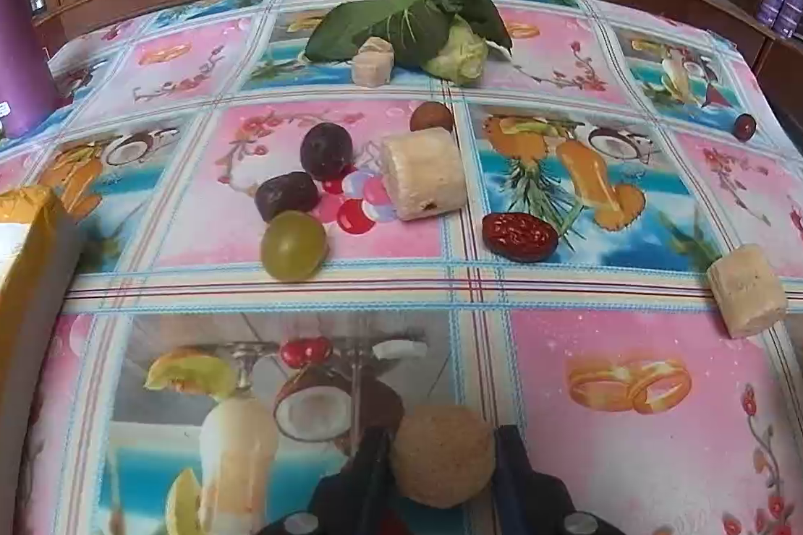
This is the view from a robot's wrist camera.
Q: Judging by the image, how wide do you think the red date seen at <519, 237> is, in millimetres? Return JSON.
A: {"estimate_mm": 19}
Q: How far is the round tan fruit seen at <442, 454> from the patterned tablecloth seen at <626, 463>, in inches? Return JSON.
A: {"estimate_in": 2.6}
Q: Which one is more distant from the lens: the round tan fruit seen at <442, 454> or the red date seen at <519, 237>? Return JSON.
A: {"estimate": "red date"}
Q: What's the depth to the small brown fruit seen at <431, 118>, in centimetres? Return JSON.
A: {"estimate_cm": 19.4}
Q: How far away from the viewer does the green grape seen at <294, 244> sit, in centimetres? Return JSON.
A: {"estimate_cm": 14.7}
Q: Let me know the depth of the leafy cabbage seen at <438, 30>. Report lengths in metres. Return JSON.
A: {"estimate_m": 0.221}
